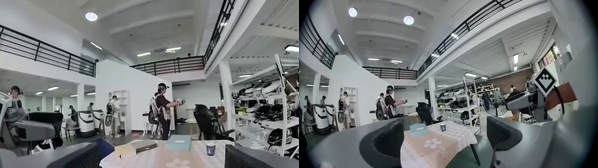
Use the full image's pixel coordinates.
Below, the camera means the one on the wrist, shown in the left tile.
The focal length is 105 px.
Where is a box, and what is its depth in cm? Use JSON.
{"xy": [179, 141], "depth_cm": 102.1}
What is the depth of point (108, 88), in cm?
481.8
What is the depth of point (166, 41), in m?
7.840
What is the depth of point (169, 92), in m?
4.318
